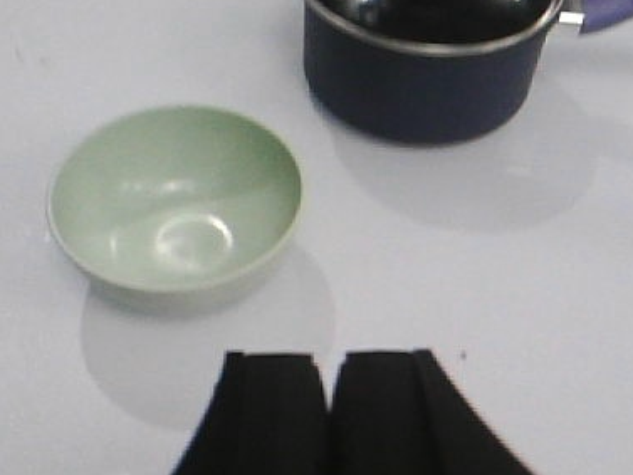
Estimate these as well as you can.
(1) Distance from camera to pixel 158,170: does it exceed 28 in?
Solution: No
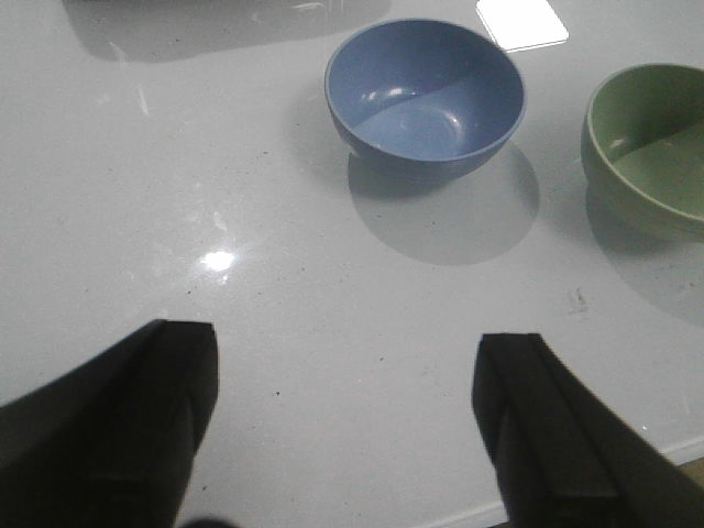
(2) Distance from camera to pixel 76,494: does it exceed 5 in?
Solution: No
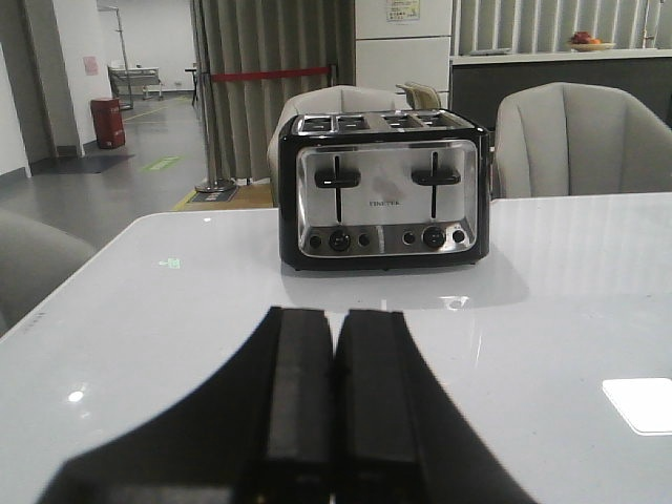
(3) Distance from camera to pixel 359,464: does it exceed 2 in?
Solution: Yes
